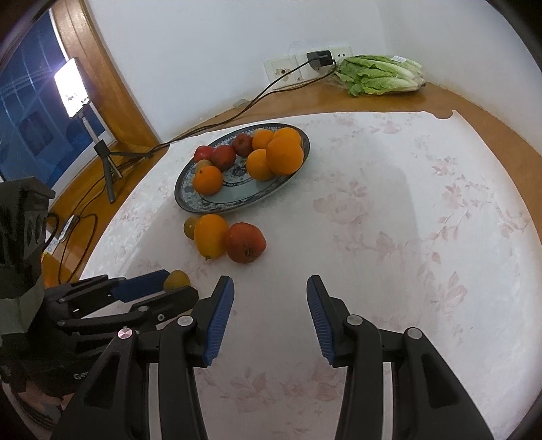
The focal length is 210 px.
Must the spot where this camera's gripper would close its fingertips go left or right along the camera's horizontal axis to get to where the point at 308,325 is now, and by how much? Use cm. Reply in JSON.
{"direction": "right", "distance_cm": 2.3}

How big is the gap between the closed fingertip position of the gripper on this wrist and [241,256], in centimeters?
3.9

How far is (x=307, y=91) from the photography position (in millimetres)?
410

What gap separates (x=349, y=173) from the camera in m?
0.200

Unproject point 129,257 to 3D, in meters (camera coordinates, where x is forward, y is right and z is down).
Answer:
(0.221, -0.181, 0.038)

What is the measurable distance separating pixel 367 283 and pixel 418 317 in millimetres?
46

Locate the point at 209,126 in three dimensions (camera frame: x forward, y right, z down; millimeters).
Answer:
(418, -140, -228)

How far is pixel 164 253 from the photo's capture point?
20.5cm

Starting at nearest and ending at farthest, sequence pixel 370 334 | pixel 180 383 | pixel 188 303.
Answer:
pixel 180 383
pixel 370 334
pixel 188 303

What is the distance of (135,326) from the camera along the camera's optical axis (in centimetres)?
9.4

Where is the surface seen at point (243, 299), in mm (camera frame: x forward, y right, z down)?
(150, -22, 54)

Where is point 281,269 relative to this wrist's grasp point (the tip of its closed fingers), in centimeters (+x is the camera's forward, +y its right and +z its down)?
(2.8, 0.6, -0.4)

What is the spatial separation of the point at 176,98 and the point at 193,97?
43 mm

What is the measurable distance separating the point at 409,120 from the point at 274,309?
11.90 inches

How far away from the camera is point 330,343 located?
6.8 cm

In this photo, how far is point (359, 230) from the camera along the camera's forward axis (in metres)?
0.157

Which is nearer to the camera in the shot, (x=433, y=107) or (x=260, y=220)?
(x=260, y=220)

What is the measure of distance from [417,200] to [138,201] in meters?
0.386

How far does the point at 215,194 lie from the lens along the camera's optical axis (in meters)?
0.233

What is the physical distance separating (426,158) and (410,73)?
0.905 ft

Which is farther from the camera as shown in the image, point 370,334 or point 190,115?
point 190,115

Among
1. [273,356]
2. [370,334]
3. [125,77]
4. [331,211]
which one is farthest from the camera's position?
[125,77]

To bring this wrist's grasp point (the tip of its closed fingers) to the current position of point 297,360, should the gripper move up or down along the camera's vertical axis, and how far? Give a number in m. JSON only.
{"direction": "down", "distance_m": 0.047}

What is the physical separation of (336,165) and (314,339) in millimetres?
172

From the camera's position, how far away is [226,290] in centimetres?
10.1

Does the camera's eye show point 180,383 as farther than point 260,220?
No

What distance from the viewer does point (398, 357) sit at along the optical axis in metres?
0.059
